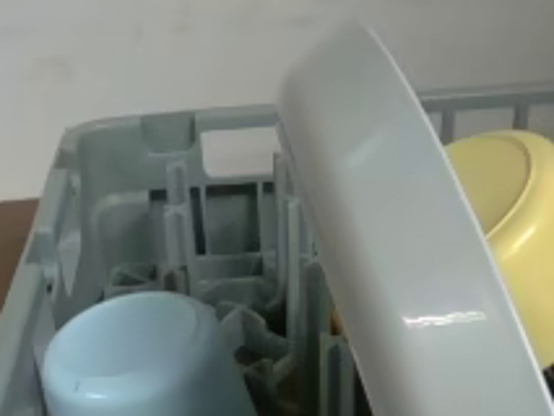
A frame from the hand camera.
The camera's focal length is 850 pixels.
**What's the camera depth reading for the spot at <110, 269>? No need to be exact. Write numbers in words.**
forty-six centimetres

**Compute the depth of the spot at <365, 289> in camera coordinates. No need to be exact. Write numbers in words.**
thirteen centimetres

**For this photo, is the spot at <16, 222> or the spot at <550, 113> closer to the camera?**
the spot at <550, 113>

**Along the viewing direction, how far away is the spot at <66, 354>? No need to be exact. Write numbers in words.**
twenty-five centimetres

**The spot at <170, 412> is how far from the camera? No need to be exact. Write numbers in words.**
twenty-three centimetres

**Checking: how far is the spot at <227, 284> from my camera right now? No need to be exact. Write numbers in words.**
forty-five centimetres

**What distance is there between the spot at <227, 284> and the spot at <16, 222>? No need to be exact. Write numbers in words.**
twenty-one centimetres

